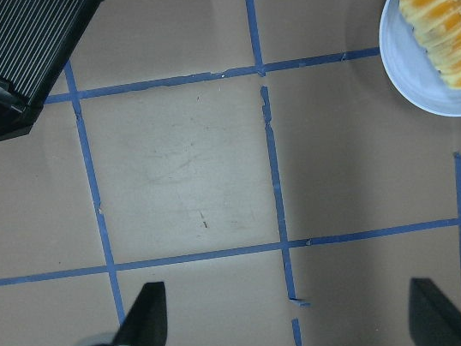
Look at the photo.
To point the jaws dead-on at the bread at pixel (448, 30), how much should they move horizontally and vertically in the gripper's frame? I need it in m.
right 0.205 m / up 0.155 m

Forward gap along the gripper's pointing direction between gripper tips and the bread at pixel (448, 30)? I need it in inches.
12.1 in

